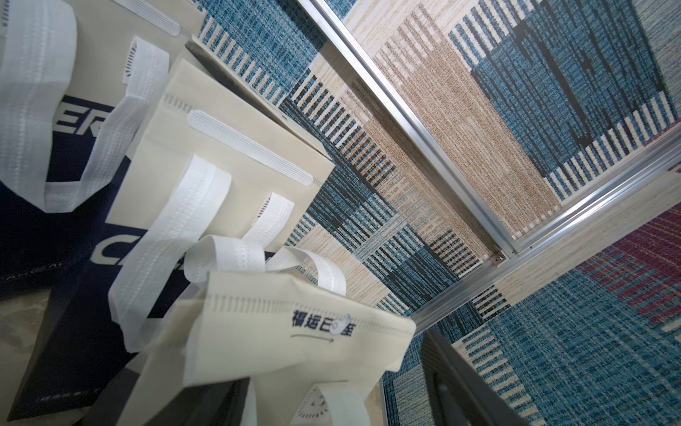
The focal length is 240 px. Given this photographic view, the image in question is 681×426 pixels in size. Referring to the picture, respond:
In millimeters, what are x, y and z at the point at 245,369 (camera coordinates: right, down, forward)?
(-24, 39, 64)

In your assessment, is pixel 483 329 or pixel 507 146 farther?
pixel 483 329

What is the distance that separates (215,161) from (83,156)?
126 mm

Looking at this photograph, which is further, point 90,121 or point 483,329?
point 483,329

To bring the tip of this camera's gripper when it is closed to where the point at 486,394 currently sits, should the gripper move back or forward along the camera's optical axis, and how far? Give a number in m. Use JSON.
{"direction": "back", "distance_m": 0.032}

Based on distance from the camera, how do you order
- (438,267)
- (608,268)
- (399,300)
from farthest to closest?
(399,300), (438,267), (608,268)

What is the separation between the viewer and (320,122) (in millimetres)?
472

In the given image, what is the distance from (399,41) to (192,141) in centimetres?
41.1

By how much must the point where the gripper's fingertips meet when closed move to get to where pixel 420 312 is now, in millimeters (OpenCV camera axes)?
(214, 192, 517)

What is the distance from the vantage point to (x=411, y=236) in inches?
21.93

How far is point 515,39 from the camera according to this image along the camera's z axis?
0.393 meters

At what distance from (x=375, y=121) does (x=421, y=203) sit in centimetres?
19.4

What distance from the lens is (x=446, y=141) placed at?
0.467m

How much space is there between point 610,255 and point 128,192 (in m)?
0.659

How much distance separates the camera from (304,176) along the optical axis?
6.83 inches

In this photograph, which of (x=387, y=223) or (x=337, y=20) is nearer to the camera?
(x=337, y=20)

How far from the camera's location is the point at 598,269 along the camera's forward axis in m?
0.416

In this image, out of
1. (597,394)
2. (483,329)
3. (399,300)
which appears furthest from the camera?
(399,300)

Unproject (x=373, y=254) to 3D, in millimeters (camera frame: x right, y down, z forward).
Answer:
(89, 99, 581)

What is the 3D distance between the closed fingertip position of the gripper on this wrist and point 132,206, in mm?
126

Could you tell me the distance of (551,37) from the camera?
38.9cm

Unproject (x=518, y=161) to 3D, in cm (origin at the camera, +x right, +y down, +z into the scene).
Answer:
(35.9, -9.0, 47.1)

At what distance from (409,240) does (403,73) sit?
327mm

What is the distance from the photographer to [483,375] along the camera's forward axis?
0.449 meters

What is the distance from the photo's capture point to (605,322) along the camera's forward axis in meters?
0.367

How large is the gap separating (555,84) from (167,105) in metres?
0.574

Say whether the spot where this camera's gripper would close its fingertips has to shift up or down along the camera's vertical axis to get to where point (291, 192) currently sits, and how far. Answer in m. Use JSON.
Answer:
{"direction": "up", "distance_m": 0.063}
